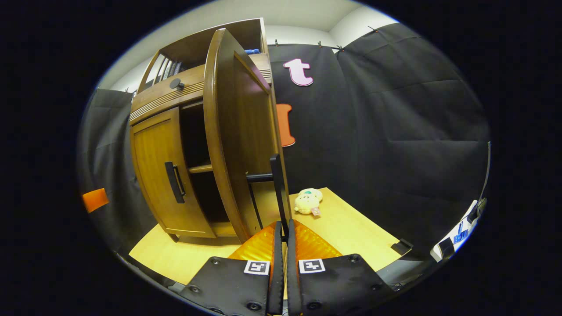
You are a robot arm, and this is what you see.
Q1. Locate a plush toy with one point.
A1. (308, 202)

Q2. Is the surface at (399, 145) at a shallower depth than the surface at (361, 193)? True or false?
A2. true

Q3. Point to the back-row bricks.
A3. can't see any back-row bricks

